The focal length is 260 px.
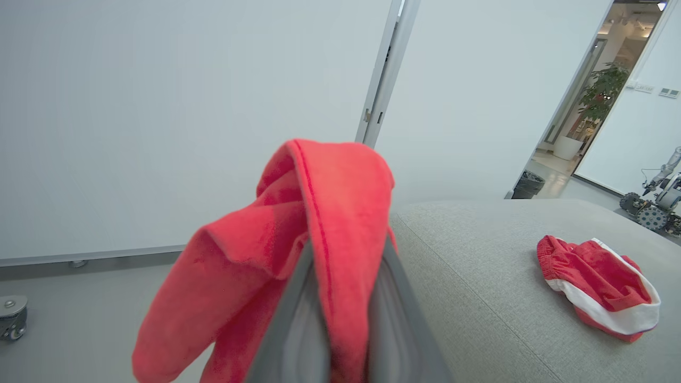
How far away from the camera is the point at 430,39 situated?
2.387ft

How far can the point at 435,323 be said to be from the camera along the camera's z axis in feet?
1.425

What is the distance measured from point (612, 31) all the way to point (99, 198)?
5.276 m

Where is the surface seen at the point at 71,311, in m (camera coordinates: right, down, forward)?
(-0.589, 0.280, 0.530)

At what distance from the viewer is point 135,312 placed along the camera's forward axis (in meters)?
0.573

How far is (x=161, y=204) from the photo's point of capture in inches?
23.94

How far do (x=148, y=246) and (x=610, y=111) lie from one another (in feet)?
14.607

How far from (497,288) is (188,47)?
0.700 m

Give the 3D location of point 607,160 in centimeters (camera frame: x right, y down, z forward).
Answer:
(317.1, -27.0, 298.7)

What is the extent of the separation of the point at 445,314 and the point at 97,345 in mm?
674

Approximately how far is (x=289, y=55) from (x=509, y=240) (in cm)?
61.5

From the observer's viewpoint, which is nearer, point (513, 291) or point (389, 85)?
point (513, 291)

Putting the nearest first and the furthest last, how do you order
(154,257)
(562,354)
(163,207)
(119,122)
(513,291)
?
(562,354) < (513,291) < (119,122) < (163,207) < (154,257)

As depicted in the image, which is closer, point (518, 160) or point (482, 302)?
point (482, 302)

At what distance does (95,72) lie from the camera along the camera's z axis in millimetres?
445

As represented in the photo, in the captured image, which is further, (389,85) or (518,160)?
(518,160)

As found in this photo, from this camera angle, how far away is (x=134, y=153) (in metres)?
0.535

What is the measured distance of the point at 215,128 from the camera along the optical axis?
0.587m

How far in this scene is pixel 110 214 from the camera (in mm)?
567

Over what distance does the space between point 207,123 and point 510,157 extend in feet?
4.107

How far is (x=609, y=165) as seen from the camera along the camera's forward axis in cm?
295.9

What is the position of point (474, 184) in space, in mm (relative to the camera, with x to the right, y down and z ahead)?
(603, 6, 1177)

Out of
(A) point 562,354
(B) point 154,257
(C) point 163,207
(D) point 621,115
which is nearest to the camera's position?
(A) point 562,354
